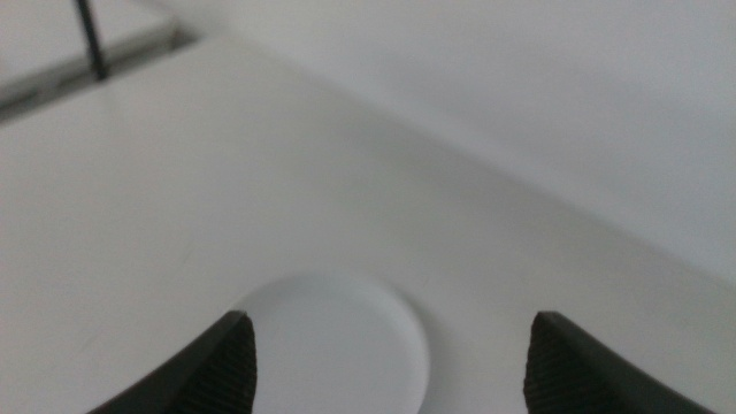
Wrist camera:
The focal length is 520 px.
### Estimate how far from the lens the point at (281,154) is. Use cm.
65.2 centimetres

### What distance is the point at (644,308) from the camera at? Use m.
0.516 metres

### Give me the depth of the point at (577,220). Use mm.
603 millimetres

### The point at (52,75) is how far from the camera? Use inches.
30.0 inches

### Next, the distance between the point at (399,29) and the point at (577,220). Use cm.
31.9 centimetres

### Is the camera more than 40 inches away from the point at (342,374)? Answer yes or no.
no

